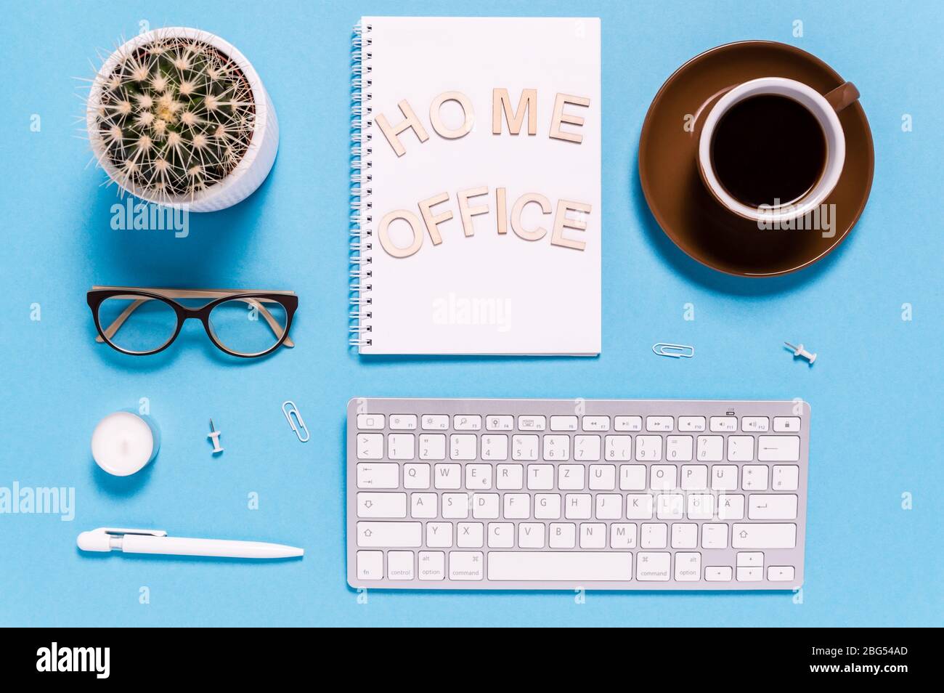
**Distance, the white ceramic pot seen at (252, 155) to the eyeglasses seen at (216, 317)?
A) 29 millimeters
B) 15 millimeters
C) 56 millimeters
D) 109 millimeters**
D

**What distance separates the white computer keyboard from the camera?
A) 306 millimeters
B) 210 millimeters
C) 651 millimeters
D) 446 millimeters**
D

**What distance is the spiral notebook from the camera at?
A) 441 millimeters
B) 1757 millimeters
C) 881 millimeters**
A

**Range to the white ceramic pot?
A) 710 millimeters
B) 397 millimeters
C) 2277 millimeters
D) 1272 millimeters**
B

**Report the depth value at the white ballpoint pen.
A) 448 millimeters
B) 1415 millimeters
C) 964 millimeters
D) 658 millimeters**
A

